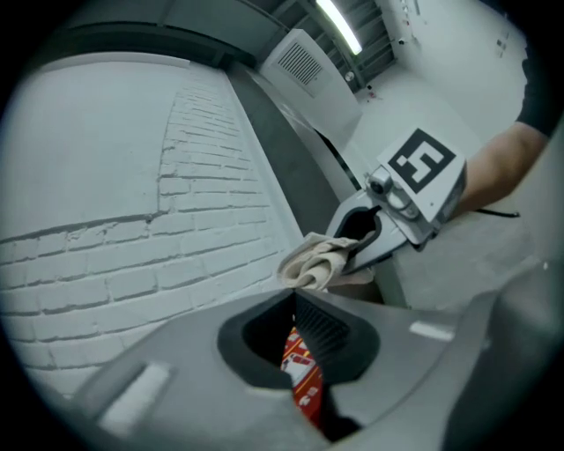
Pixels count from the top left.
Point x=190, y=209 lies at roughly 0.337 meters from the camera.
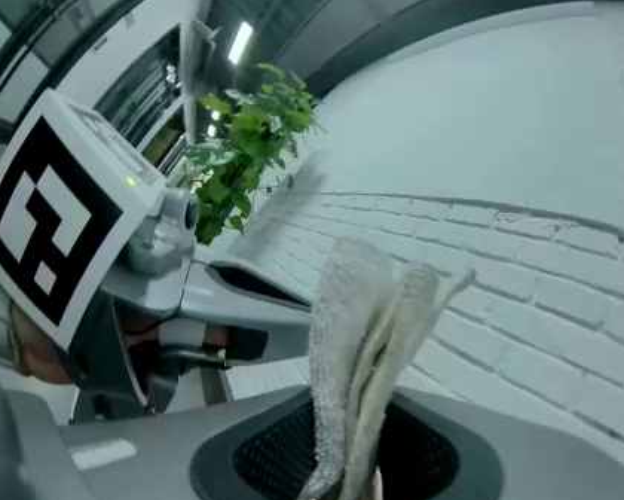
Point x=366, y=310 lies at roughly 0.093 meters from the camera.
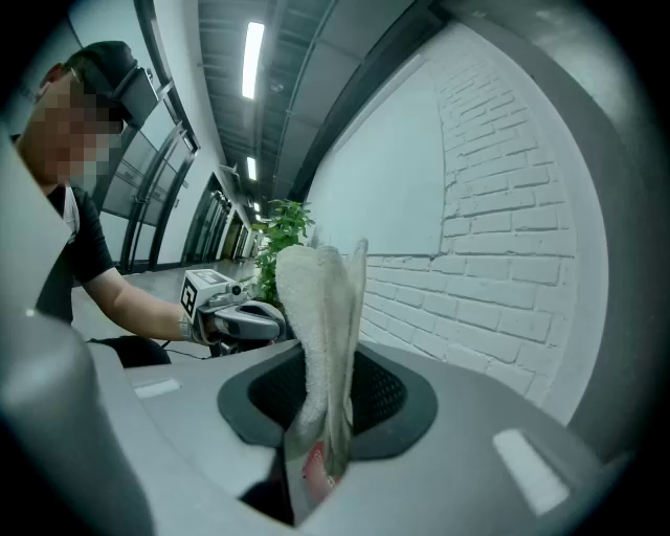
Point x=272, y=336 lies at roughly 0.185 meters from the camera.
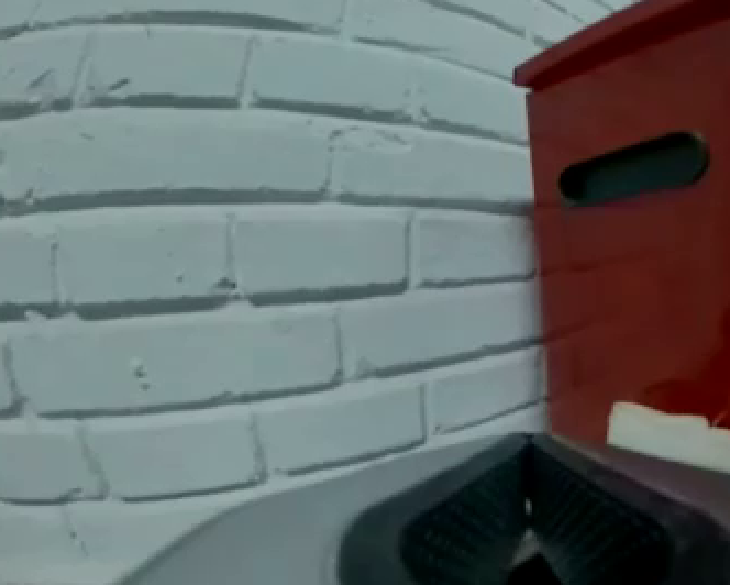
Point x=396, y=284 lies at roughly 0.259 meters from the camera.
